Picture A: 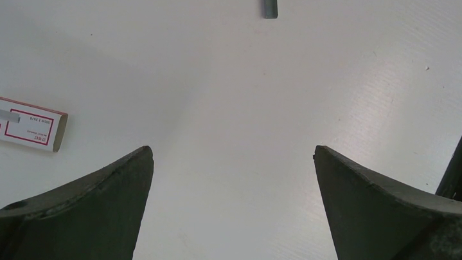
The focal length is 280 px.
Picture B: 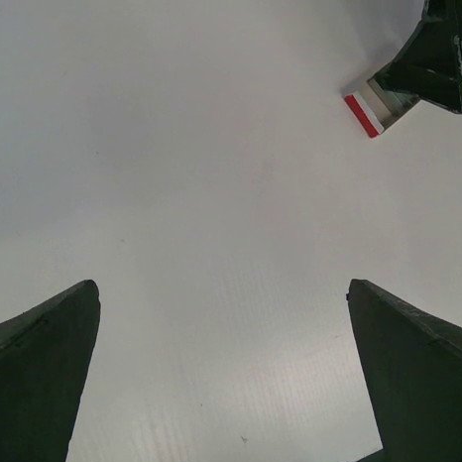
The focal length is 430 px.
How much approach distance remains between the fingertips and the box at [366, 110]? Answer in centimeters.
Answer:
19.6
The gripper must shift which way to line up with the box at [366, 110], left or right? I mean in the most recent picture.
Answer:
right
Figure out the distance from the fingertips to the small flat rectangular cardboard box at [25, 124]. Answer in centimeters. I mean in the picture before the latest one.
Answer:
23.8
